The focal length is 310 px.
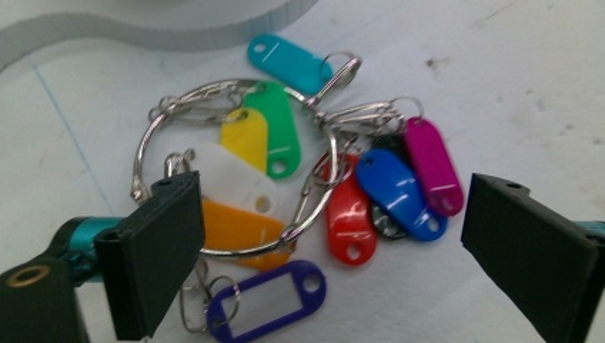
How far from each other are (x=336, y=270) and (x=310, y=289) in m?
0.013

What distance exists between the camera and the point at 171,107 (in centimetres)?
14.4

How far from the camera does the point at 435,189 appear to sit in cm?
13.4

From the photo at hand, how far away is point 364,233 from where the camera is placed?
0.128 m

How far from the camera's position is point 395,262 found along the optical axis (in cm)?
13.1

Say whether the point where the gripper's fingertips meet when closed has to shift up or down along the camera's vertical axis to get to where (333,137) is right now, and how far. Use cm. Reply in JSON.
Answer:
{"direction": "up", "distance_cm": 2.2}

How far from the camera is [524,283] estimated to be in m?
0.073

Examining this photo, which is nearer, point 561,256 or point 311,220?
point 561,256

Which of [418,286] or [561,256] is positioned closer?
[561,256]

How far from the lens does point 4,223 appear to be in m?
0.132

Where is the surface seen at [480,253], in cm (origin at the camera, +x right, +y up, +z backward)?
(5.2, -2.4, -8.9)

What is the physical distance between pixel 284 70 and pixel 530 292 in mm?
131

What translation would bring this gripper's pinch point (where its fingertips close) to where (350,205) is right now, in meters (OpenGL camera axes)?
(0.010, -0.007, -0.017)

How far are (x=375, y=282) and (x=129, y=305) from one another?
9.5cm

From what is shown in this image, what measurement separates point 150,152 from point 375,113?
108mm

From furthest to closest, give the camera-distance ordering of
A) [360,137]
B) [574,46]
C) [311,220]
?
1. [574,46]
2. [360,137]
3. [311,220]

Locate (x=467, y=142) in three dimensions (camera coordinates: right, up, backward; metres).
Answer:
(0.080, 0.014, -0.149)

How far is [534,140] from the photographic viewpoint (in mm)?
151

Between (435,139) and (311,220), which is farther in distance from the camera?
(435,139)

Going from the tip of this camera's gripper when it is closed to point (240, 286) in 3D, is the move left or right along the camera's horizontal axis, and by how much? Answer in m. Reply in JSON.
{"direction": "left", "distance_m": 0.034}

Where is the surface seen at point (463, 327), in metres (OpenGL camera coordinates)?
(0.064, -0.063, -0.123)

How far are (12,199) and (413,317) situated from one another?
179 mm

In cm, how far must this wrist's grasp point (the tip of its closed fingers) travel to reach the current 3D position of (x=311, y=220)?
1.4

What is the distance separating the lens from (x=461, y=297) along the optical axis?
127mm

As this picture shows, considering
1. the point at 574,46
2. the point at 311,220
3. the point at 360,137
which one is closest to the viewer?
the point at 311,220

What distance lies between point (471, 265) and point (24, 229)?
0.191 meters

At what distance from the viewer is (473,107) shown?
6.11 inches
